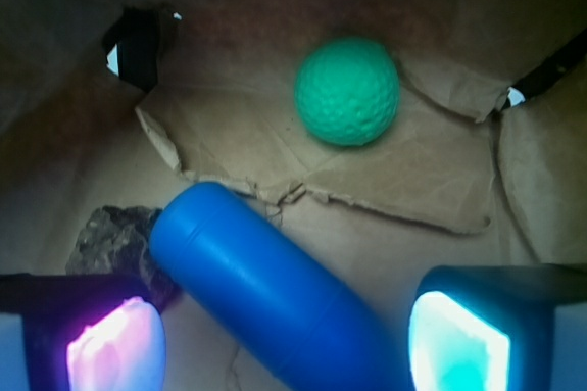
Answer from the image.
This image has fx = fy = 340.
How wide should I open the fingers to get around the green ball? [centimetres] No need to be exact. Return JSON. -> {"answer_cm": 4}
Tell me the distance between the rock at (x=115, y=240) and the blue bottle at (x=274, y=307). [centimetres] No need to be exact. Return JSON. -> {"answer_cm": 5}
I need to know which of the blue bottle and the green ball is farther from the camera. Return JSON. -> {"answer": "green ball"}
